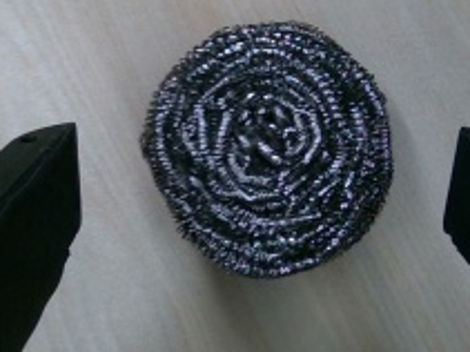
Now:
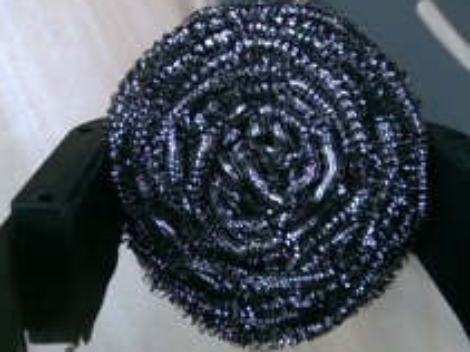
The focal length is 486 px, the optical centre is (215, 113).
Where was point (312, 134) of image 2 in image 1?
moved
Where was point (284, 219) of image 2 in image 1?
moved
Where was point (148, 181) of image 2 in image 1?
on the gripper
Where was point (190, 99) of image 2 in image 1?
moved
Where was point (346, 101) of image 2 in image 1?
moved
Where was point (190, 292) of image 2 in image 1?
on the gripper
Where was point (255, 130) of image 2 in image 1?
moved
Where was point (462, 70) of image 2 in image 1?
out of view
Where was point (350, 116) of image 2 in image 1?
moved
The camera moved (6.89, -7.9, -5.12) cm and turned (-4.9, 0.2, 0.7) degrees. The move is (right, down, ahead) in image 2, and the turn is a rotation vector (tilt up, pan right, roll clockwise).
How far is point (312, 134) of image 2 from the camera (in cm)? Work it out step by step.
Match in image 1: it moved, so can't triangulate
Depth by eye ≈ 6.8 cm
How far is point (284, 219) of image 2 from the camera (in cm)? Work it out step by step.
Match in image 1: it moved, so can't triangulate
Depth by eye ≈ 6.8 cm
